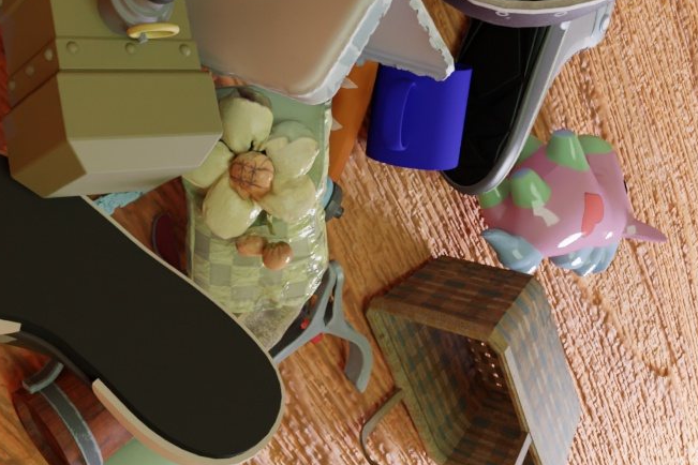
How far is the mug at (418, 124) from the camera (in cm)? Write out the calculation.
Edge pixels: (409, 71), (409, 168)
True size ≈ 8.1 cm
Apparent size = 168 - 71 = 97 px
Focal length ≈ 980 px
Depth = focal length · true size / apparent size = 980 · 8.1 / 97 = 81.8 cm
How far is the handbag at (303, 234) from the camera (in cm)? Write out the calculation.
Edge pixels: (259, 88), (254, 314)
True size ≈ 15.6 cm
Apparent size = √((259 - 254)² + (314 - 88)²) = 226 px
Depth = focal length · true size / apparent size = 980 · 15.6 / 226 = 67.6 cm
